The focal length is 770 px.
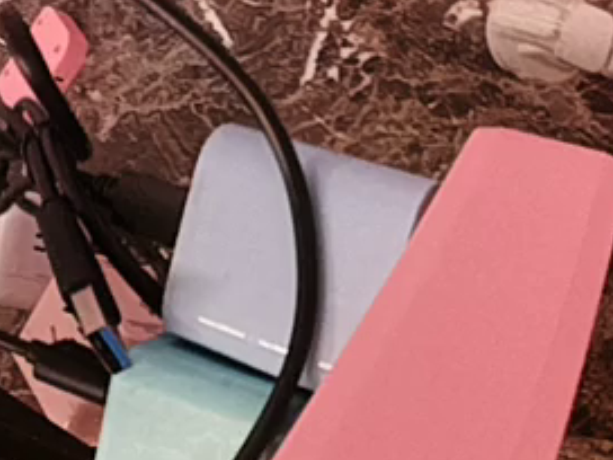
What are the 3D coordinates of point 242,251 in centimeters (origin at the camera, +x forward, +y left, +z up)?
(13.8, 1.1, -0.4)

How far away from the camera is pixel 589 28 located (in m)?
0.21

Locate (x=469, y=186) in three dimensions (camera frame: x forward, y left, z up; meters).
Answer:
(0.121, -0.026, 0.007)

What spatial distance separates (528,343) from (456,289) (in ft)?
0.04

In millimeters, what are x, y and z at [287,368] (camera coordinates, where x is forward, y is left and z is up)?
(133, 3, -24)

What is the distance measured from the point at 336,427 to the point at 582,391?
183mm

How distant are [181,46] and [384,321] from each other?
0.32m

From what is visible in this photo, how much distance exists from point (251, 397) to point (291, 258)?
26mm

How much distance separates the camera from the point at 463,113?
11.49 inches

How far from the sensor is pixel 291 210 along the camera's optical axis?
13.4 cm

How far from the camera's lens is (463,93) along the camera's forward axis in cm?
29.4

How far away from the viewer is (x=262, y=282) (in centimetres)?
13.6

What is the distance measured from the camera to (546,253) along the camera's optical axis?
0.11m

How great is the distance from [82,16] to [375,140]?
238 millimetres

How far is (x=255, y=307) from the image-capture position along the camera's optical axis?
0.447ft

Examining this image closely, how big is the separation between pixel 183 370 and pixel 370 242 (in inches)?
1.61

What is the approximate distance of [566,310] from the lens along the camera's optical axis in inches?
3.99

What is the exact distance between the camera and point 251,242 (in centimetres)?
13.8
